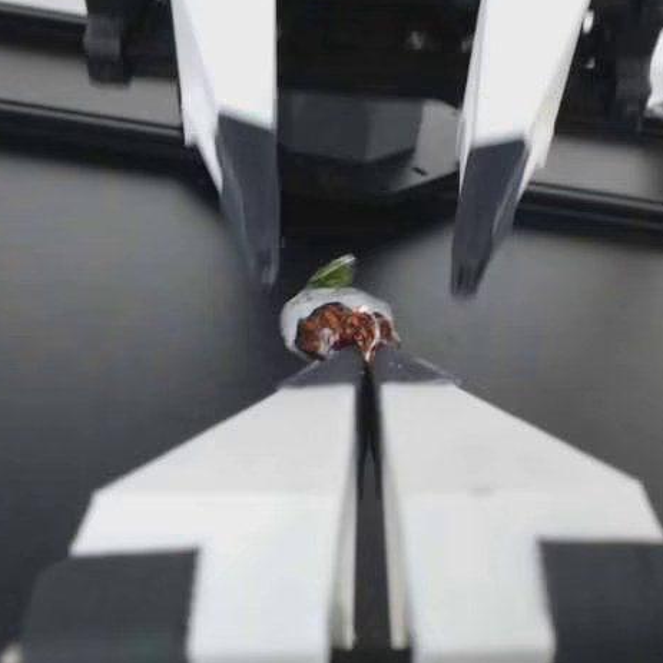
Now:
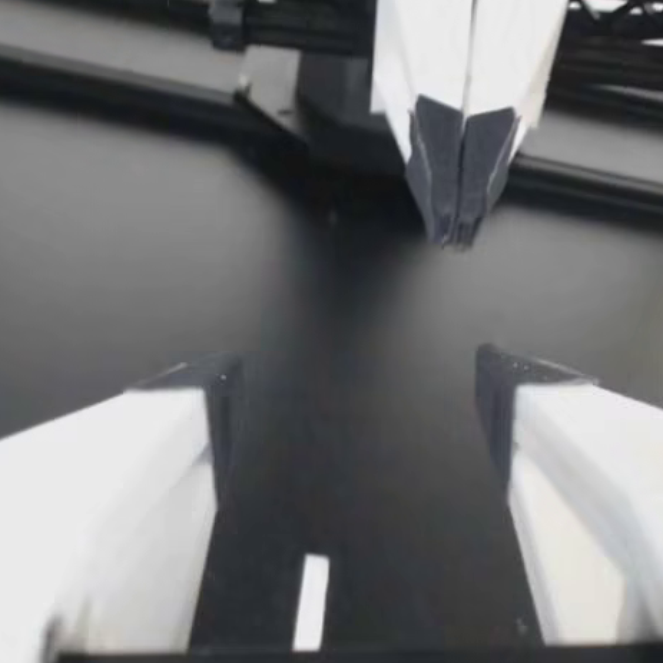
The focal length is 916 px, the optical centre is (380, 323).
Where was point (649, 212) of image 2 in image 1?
[603, 222]
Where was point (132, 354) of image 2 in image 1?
[85, 397]
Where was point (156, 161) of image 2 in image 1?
[106, 199]
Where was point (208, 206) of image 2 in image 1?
[159, 242]
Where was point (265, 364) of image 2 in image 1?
[221, 399]
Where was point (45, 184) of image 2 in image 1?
out of view
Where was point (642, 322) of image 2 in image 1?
[599, 334]
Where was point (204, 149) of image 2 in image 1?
[154, 185]
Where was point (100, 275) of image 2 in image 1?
[51, 319]
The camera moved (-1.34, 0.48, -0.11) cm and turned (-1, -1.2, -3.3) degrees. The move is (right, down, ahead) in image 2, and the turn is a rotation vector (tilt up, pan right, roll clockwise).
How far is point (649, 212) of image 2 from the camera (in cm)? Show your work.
Match in image 1: (603, 222)
Lens distortion: small
With the camera's turn undone = (603, 222) rotated by (1, 1.2, 3.3) degrees = (630, 219)
Disparity in x = 630 - 649 = -19 px
Pixels from centre = 630 - 380 = 250 px
Depth = (focal length * move right - pixels from centre * move ahead) / disparity = (916 * (-1.34) - 250 * (-0.11)) / (-19) = (-1227.44 - (-27.5)) / (-19) = -1199.94 / (-19) = 63.2 cm
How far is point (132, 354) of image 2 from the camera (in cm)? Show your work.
Match in image 1: (85, 397)
Lens distortion: small
With the camera's turn undone = (85, 397) rotated by (1, 1.2, 3.3) degrees = (103, 364)
Disparity in x = 103 - 132 = -29 px
Pixels from centre = 103 - 380 = -277 px
Depth = (focal length * move right - pixels from centre * move ahead) / disparity = (916 * (-1.34) - (-277) * (-0.11)) / (-29) = (-1227.44 - 30.47) / (-29) = -1257.91 / (-29) = 43.4 cm
